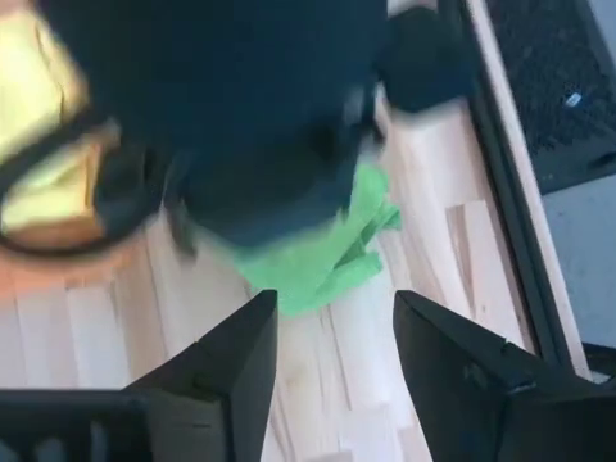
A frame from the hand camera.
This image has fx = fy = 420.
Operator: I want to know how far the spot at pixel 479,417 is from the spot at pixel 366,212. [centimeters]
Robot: Around 31.6 cm.
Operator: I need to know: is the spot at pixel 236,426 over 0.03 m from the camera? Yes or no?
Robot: Yes.
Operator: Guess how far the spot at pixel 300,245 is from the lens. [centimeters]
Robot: Around 34.4 cm.
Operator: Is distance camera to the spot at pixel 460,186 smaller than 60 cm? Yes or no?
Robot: Yes.
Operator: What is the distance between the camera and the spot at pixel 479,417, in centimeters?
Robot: Around 6.7 cm.
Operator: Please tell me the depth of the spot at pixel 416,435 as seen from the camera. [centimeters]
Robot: Around 36.6 cm.
